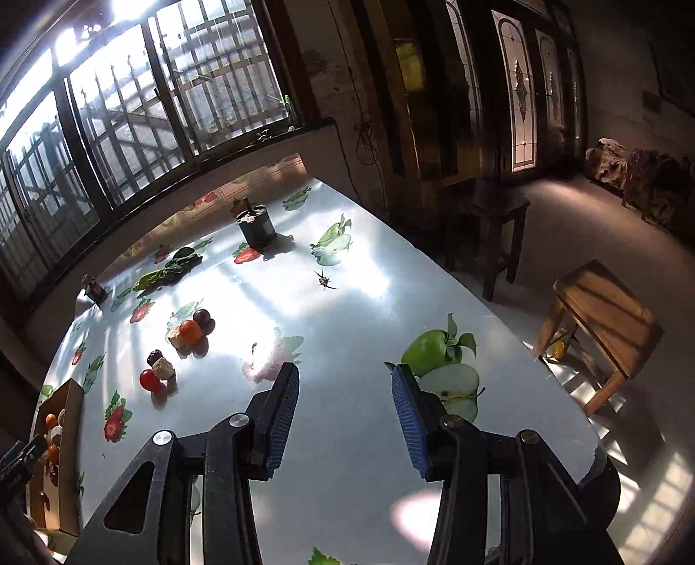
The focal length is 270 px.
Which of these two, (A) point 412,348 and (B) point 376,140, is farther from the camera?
(B) point 376,140

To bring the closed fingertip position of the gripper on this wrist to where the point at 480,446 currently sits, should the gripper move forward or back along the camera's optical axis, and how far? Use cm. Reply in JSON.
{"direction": "back", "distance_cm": 6.7}

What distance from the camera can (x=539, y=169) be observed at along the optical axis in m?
2.022

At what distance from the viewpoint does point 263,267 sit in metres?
0.412

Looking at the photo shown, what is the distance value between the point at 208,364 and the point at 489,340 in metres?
0.299

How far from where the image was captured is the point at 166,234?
63.7 centimetres

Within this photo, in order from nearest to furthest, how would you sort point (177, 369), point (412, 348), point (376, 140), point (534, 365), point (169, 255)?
point (534, 365) < point (412, 348) < point (177, 369) < point (169, 255) < point (376, 140)

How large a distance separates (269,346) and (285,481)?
148 millimetres

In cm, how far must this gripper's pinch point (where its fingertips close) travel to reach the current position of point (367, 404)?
9.5

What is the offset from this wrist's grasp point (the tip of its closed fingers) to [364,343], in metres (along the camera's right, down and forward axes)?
(0.019, 0.005, 0.126)

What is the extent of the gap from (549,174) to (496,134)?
3.845ft

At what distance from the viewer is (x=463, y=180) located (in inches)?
50.96

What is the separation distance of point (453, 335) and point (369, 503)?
15.1cm

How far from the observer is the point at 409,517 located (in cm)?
13.2

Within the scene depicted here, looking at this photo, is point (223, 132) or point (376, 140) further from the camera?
point (376, 140)

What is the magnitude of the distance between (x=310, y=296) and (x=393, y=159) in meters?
1.296

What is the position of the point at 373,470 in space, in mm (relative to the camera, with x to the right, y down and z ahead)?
(22, 125, 166)

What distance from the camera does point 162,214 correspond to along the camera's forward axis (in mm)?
1099

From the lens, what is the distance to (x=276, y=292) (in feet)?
1.159

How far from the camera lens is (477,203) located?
0.981 m

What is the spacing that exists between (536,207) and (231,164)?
7.296ft

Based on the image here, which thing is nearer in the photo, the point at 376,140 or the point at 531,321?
the point at 531,321

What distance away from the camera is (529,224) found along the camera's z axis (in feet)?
5.027

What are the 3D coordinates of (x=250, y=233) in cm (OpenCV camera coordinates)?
(-16.6, -12.0, 44.9)

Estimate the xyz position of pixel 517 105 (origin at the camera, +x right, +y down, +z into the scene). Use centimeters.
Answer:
(156.9, -175.0, 151.7)

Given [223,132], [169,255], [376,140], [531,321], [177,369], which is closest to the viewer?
[177,369]

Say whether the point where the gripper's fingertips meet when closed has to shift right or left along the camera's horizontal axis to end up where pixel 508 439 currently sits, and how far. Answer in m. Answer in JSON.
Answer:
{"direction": "right", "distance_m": 0.053}
